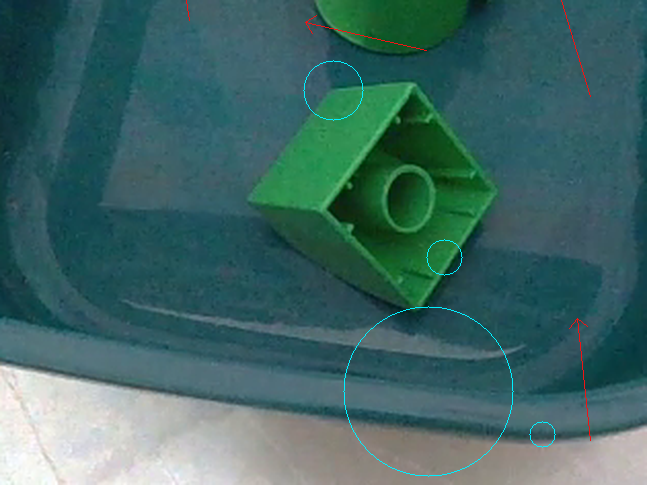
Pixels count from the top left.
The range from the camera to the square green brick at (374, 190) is 6.0 inches.
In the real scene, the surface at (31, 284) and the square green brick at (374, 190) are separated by 2.9 inches, point to point.
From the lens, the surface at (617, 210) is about 6.8 inches away.
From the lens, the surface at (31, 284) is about 6.7 inches away.
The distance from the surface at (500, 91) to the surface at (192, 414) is 3.9 inches.
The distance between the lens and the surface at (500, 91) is 7.3 inches.
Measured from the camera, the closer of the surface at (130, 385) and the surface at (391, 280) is the surface at (130, 385).
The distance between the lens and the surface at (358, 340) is 6.6 inches.
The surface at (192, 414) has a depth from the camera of 6.6 inches.
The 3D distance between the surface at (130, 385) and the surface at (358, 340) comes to 2.8 inches.
